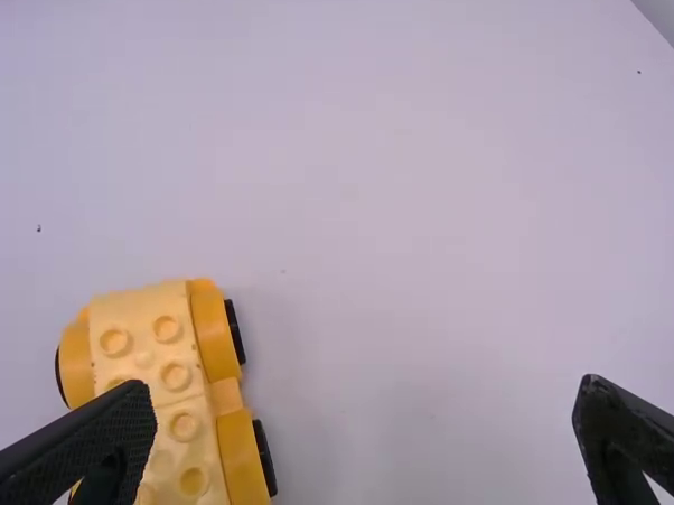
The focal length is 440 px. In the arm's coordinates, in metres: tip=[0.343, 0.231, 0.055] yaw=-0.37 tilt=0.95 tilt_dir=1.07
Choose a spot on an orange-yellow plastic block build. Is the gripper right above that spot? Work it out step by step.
Orange-yellow plastic block build: pixel (162, 336)
Going straight down, the gripper lands at: (321, 435)
Offset right in the image ≈ -0.057 m
Offset up in the image ≈ 0.026 m
Image right, in the arm's axes = (cos(yaw), sin(yaw)) = (cos(-0.37), sin(-0.37)) = (0.932, -0.362)
Image up, in the arm's axes = (-sin(yaw), cos(yaw)) = (0.362, 0.932)
Move = offset right * image right + offset up * image up = -0.057 * (0.932, -0.362) + 0.026 * (0.362, 0.932) = (-0.044, 0.045) m
New position = tip + move = (0.343, 0.231) + (-0.044, 0.045) = (0.299, 0.276) m
Length of the move = sqrt((-0.044)^2 + 0.045^2) = 0.063 m
Lined up (within 0.02 m)? 0.063 >= 0.02, so no
